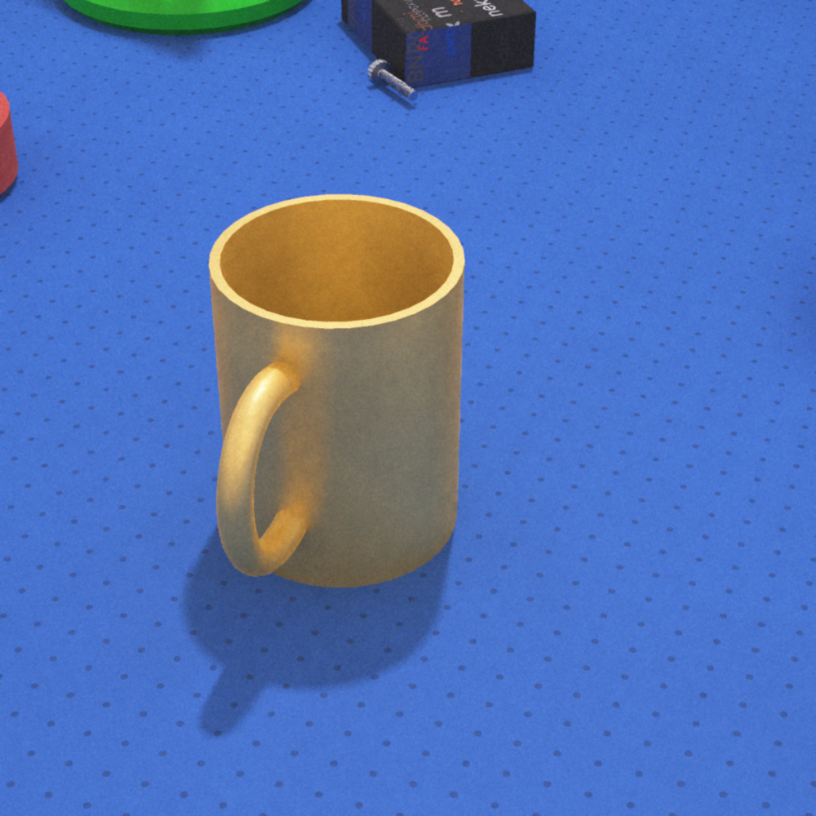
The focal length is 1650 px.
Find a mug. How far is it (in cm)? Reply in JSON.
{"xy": [337, 388], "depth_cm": 45.1}
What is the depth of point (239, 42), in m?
0.806
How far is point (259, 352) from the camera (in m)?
0.452
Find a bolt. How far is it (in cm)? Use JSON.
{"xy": [384, 76], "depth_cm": 76.0}
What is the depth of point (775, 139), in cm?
72.7
